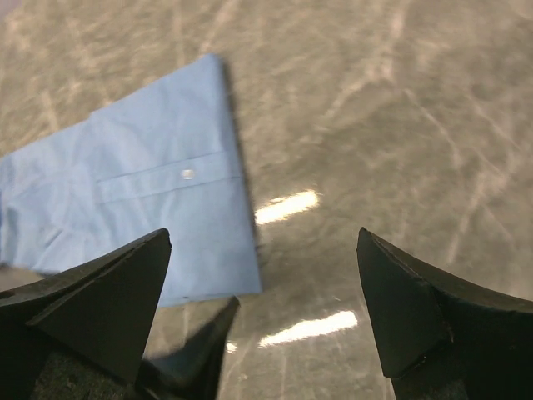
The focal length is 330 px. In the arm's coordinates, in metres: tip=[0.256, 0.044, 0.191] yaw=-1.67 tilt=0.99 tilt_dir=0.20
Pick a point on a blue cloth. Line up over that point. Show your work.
Blue cloth: pixel (151, 162)
Spot straight below the gripper: (347, 226)
Gap right in the picture ≈ -0.218 m
Gap up in the picture ≈ 0.070 m
Picture right, in the arm's axes = (cos(yaw), sin(yaw)) = (cos(-1.67), sin(-1.67)) = (-0.099, -0.995)
Picture up, in the arm's axes = (-sin(yaw), cos(yaw)) = (0.995, -0.099)
Move = gap right × picture right + gap up × picture up = -0.218 × (-0.099, -0.995) + 0.070 × (0.995, -0.099) = (0.091, 0.210) m
Goal = tip + move = (0.256, 0.044) + (0.091, 0.210) = (0.347, 0.254) m
Length of the move = √(0.091² + 0.210²) = 0.229 m
Lined up before the move (within 0.02 m)? 0.229 ≥ 0.02, so no
